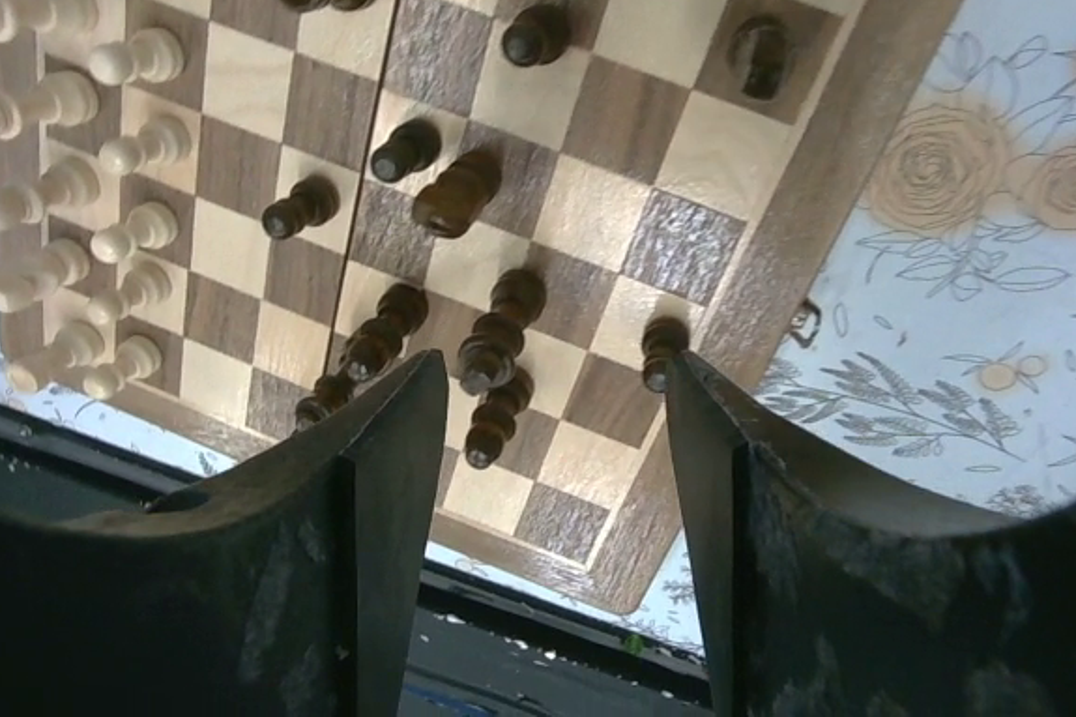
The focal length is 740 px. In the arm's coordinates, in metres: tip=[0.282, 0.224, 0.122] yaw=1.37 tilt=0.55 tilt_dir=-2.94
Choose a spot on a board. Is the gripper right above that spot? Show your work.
Board: pixel (661, 193)
Where the gripper would land: (619, 239)
Error right in the picture ≈ 0.013 m
Error up in the picture ≈ 0.015 m
Picture right, in the arm's axes = (cos(yaw), sin(yaw)) = (cos(1.37), sin(1.37)) = (0.199, 0.980)
Picture up, in the arm's axes = (-sin(yaw), cos(yaw)) = (-0.980, 0.199)
Move = error right × picture right + error up × picture up = 0.013 × (0.199, 0.980) + 0.015 × (-0.980, 0.199) = (-0.012, 0.016) m
Goal = tip + move = (0.282, 0.224) + (-0.012, 0.016) = (0.270, 0.240) m
Distance to move = √((-0.012)² + 0.016²) = 0.02000 m
Lined up (within 0.02 m)? 0.02000 ≥ 0.02, so no
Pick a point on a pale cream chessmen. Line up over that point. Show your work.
Pale cream chessmen: pixel (0, 210)
Where the gripper would land: (619, 239)
Error right in the picture ≈ -0.190 m
Error up in the picture ≈ 0.010 m
Picture right, in the arm's axes = (cos(yaw), sin(yaw)) = (cos(1.37), sin(1.37)) = (0.199, 0.980)
Picture up, in the arm's axes = (-sin(yaw), cos(yaw)) = (-0.980, 0.199)
Move = error right × picture right + error up × picture up = -0.190 × (0.199, 0.980) + 0.010 × (-0.980, 0.199) = (-0.048, -0.184) m
Goal = tip + move = (0.282, 0.224) + (-0.048, -0.184) = (0.234, 0.040) m
Distance to move = √((-0.048)² + (-0.184)²) = 0.190 m
Lined up before the move (within 0.02 m)? 0.190 ≥ 0.02, so no
